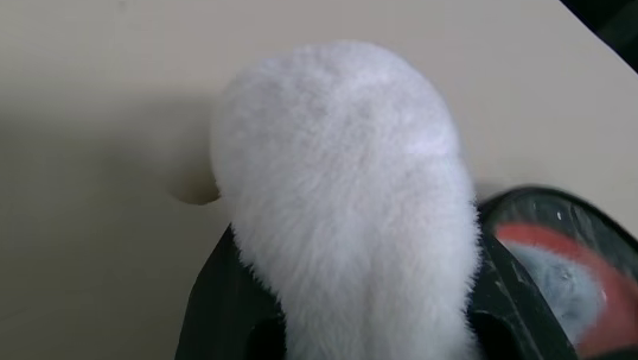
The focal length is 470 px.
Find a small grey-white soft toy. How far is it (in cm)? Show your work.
Pixel: (342, 175)
Edges: (250, 264), (472, 193)
Size in the image = sqrt((472 - 250)^2 + (264 - 193)^2) = 233 px
Actual size: about 3.4 cm
Depth = focal length * actual size / size in the image = 470 * 3.4 / 233 = 6.9 cm
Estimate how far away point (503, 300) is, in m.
0.062
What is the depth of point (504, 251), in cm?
6.9
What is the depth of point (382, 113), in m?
0.069
